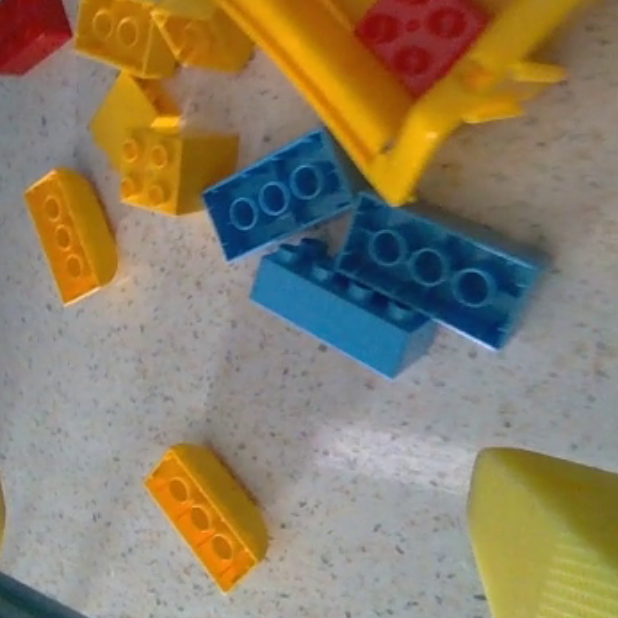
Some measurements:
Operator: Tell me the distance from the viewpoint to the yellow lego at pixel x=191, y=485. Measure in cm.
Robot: 32.2
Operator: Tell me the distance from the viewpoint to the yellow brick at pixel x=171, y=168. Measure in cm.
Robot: 27.8
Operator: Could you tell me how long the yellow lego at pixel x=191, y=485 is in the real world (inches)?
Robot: 2.4
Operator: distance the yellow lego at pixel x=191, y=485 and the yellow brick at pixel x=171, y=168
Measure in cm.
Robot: 15.0
